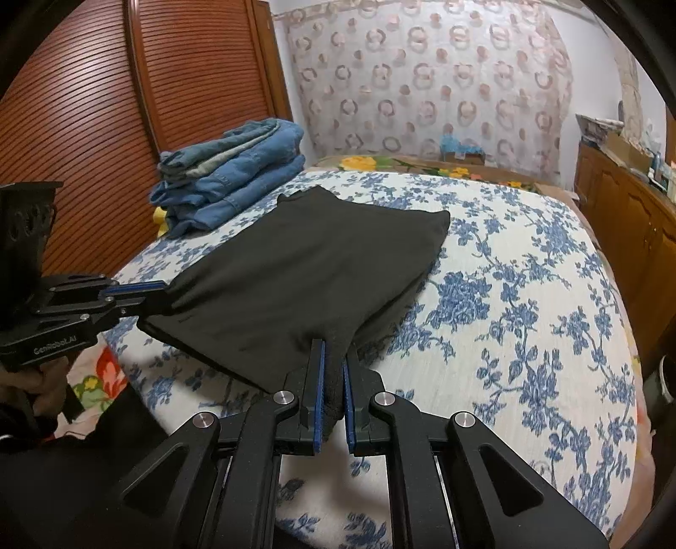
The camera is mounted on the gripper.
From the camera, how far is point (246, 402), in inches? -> 6.2 in
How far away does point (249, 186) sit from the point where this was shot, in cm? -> 41.3 cm
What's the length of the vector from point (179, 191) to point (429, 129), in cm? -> 197.3 cm
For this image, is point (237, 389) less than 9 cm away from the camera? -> No
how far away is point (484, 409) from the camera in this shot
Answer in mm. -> 124 mm
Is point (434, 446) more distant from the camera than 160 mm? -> No
